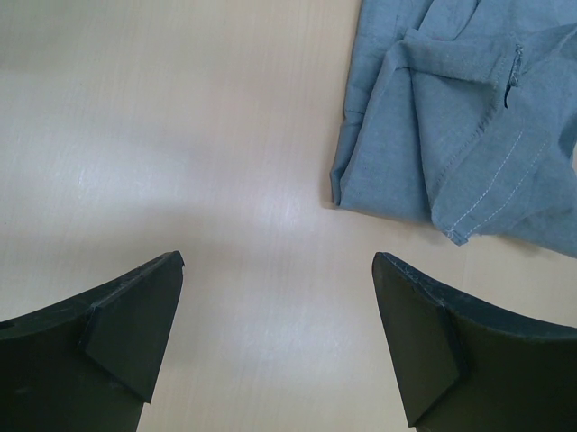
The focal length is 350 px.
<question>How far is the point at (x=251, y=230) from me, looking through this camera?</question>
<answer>0.243 meters</answer>
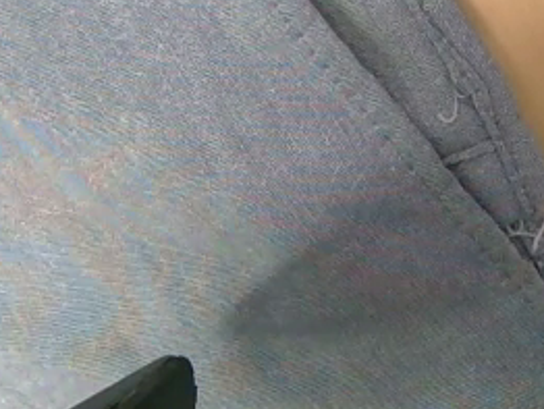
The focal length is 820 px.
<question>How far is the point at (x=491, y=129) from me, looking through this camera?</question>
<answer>0.135 meters</answer>
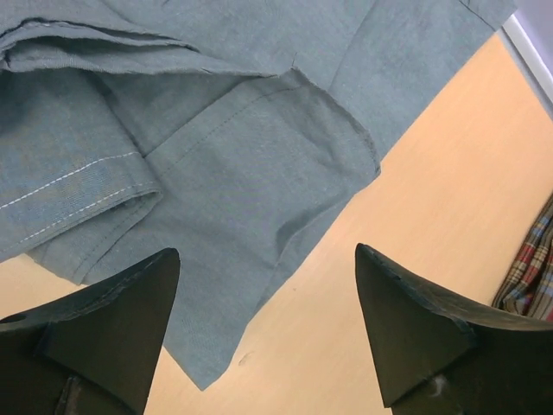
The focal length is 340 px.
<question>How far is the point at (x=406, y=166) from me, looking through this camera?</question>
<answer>0.293 meters</answer>
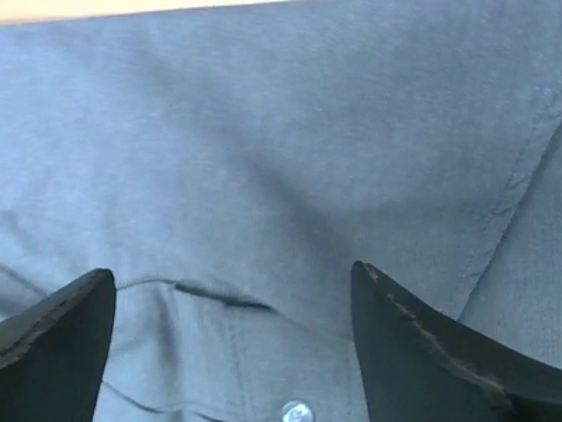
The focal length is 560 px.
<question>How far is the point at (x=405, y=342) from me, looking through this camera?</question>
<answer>0.099 meters</answer>
